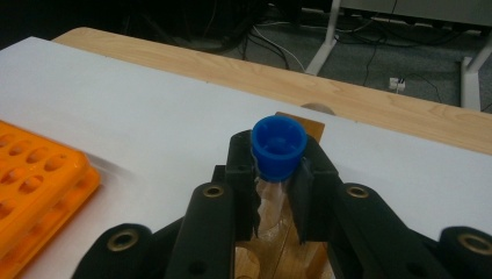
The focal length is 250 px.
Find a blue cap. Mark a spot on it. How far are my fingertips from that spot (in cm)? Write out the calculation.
Where the fingertips would meet: pixel (265, 153), depth: about 11.2 cm
Blue cap: pixel (279, 144), depth: about 9.2 cm
Ahead = object depth - fingertip depth = 9.2 - 11.2 = -2.0 cm
Right of the fingertips: about 0.3 cm
Down from the fingertips: about -0.5 cm
Straight-line distance = sqrt(ahead^2 + right^2 + down^2) = sqrt((-2.0)^2 + 0.3^2 + (-0.5)^2) = 2.1 cm
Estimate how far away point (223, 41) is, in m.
1.59
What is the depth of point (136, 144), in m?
0.28
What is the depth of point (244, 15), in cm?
169.5
